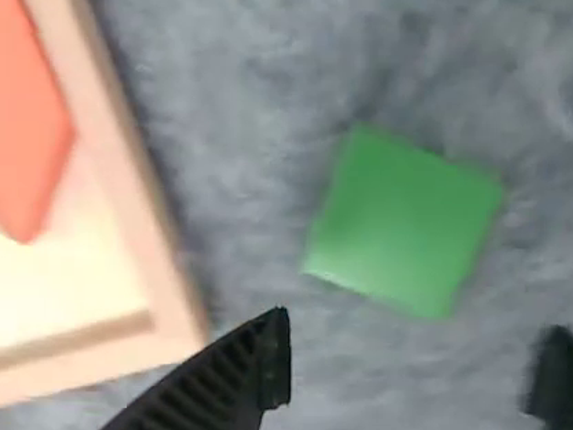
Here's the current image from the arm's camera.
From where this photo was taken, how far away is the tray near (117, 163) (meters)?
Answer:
About 0.148 meters
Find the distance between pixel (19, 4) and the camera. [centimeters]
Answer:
About 14.2 centimeters
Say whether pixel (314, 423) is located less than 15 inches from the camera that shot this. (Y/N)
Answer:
Y
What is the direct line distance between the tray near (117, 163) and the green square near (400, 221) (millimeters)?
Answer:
About 67 millimeters
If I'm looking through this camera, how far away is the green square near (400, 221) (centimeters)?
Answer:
About 13.7 centimeters
